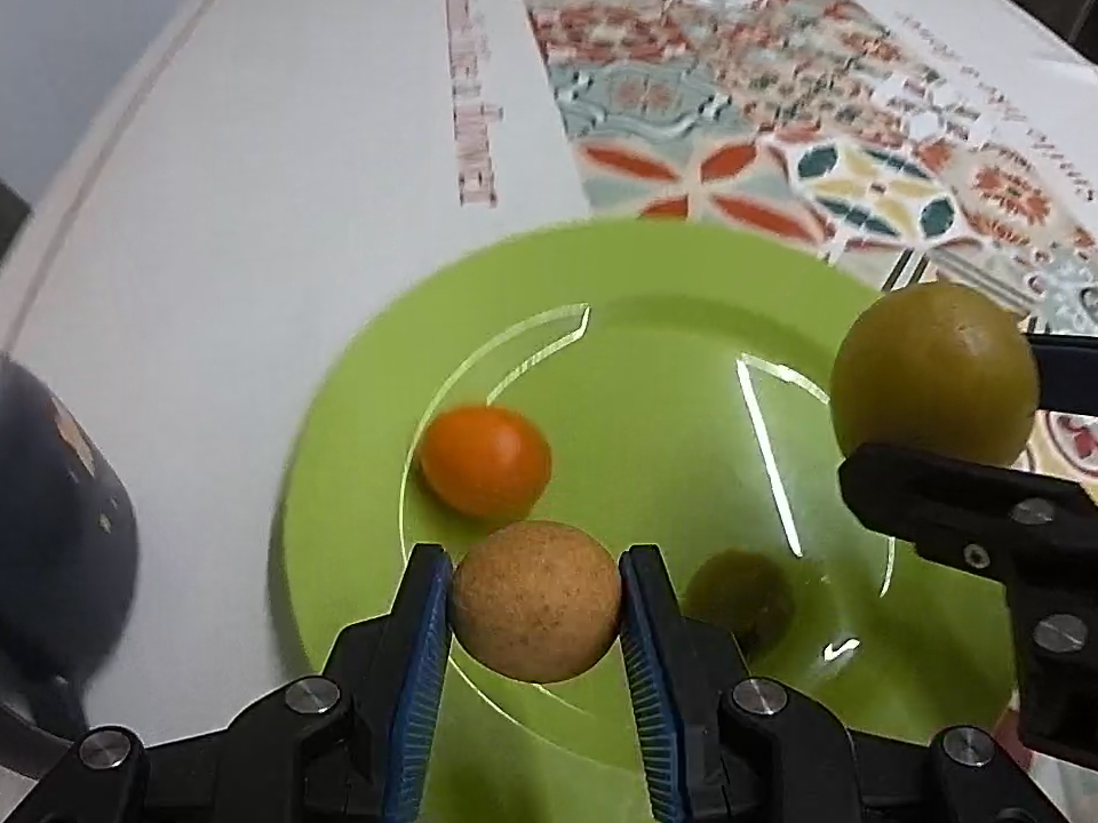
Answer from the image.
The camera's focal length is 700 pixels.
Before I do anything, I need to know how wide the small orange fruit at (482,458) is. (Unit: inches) 1.4 inches
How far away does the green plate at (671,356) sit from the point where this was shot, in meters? 0.232 meters
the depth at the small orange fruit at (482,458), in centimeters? 17.9 centimeters
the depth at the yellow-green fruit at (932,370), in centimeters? 11.8 centimeters
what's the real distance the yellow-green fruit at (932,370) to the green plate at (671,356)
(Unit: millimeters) 118 millimeters
